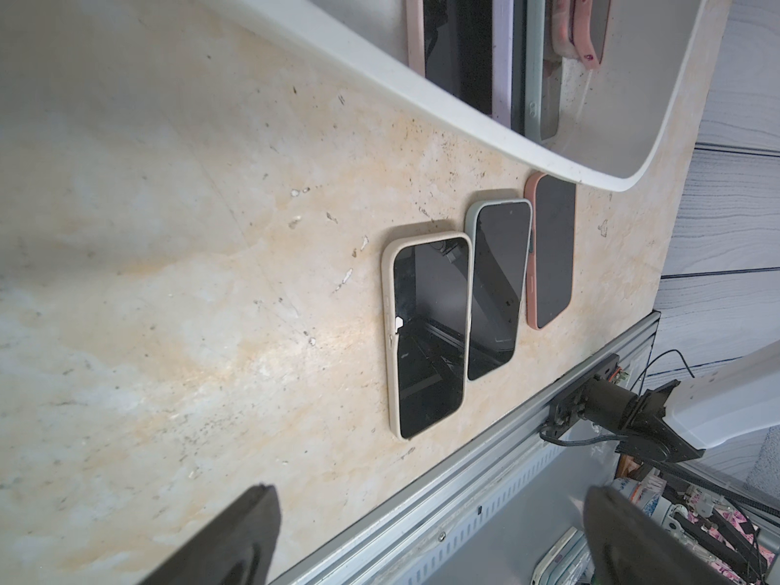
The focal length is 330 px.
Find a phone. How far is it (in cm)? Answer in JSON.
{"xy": [496, 220], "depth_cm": 25.7}
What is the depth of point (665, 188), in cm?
50.0
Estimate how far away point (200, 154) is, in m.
0.139
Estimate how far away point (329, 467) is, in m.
0.230
